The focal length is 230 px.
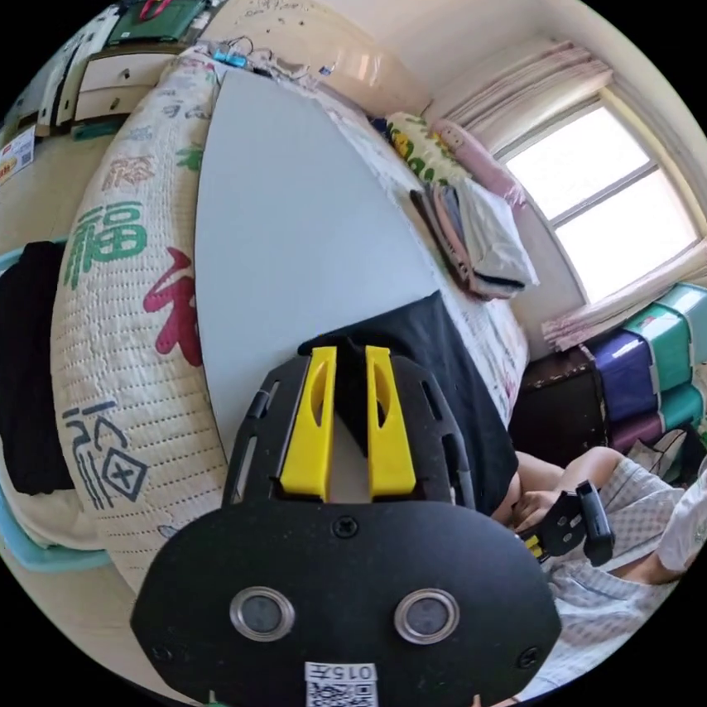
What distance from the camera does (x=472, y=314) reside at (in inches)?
21.77

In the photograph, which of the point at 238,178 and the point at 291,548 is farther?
the point at 238,178

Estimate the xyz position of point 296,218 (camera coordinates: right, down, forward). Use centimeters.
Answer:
(-6.5, -15.5, 23.4)

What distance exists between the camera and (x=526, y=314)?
127.9 centimetres

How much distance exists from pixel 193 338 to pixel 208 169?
0.20 metres

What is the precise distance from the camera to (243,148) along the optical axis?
0.731 feet

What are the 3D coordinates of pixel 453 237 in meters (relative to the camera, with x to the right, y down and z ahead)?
(0.273, -0.315, 0.550)

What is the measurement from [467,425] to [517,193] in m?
1.43

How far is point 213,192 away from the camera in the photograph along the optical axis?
17.2 cm

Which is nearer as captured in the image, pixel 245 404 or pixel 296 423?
pixel 296 423

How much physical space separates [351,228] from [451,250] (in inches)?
14.70

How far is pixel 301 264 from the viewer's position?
21.2cm

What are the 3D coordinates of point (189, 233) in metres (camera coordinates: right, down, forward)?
(-0.143, -0.103, 0.154)

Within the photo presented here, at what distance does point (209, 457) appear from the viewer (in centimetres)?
11.5

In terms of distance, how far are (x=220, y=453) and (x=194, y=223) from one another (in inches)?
7.57

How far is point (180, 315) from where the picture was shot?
13.3cm

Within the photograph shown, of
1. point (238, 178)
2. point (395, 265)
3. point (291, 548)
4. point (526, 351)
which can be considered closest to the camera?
point (291, 548)

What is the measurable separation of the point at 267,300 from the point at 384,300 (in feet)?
0.49

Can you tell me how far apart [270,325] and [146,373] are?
0.09 metres

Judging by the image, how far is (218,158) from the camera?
189 millimetres

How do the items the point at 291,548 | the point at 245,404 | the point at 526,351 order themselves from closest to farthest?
the point at 291,548 → the point at 245,404 → the point at 526,351

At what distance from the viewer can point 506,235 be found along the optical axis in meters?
0.52

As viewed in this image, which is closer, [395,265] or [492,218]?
[395,265]
